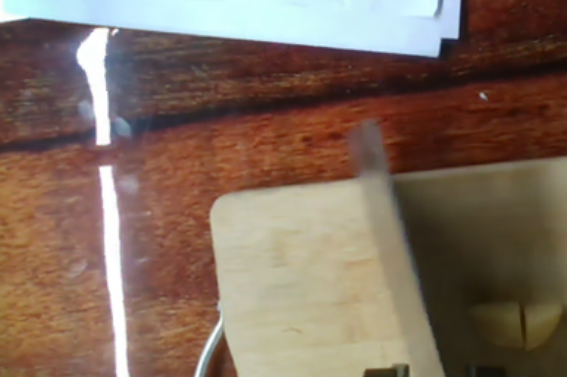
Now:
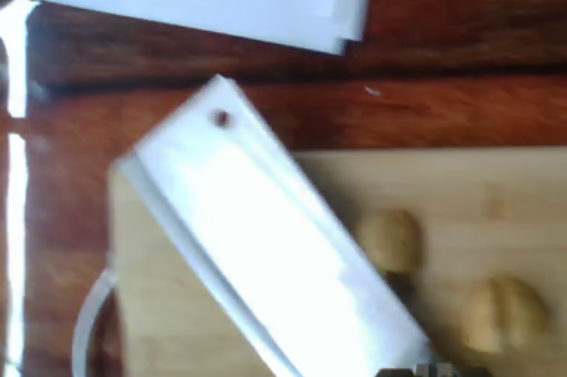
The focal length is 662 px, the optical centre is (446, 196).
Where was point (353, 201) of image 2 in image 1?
[477, 226]
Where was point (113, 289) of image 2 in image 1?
[222, 339]
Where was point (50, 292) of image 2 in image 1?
[157, 347]
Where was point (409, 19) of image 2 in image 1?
[520, 9]
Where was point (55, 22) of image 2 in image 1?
[132, 50]
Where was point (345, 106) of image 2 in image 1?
[454, 116]
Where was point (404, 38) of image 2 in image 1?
[516, 32]
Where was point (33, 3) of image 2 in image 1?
[111, 32]
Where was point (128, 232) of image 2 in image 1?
[230, 276]
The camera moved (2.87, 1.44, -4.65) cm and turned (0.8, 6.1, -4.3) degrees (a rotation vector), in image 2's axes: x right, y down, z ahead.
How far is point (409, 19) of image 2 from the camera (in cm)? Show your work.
In image 1: (520, 9)
Lens distortion: small
Corrected for the turn = (520, 9) rotated by (-0.8, -6.1, 4.3) degrees = (462, 24)
Shift in x = 462 - 409 = 53 px
Pixels from centre = 462 - 446 = 16 px
Depth = (focal length · move right - pixels from centre · move ahead) / shift = (662 · 2.87 - 16 · (-4.65)) / 53 = (1899.94 - (-74.4)) / 53 = 1974.34 / 53 = 37.3 cm
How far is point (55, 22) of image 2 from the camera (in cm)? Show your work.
In image 1: (132, 50)
Lens distortion: small
Corrected for the turn = (132, 50) rotated by (-0.8, -6.1, 4.3) degrees = (55, 24)
Shift in y = 24 - 22 = 2 px, too small to triangulate
Depth ≈ 36.2 cm
